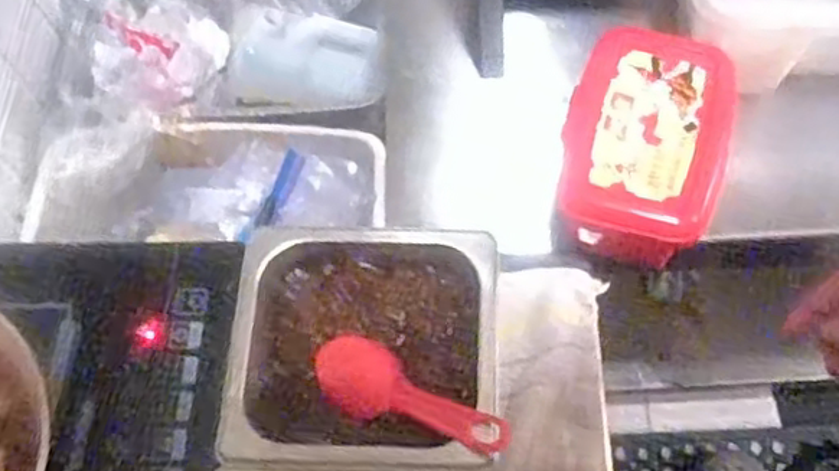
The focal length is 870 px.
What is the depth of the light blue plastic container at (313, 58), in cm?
110.6
